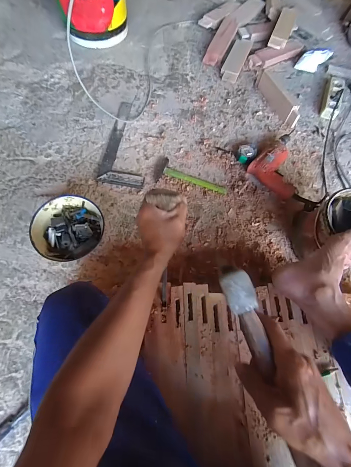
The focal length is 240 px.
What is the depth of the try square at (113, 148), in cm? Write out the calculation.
Endpoints: (129, 102), (115, 185)
Physical size ≈ 29.5 cm
Apparent size = √((129 − 115)² + (185 − 102)²) = 84 px
Distance from the camera = focal length × physical size / apparent size = 240 × 29.5 / 84 = 84.3 cm
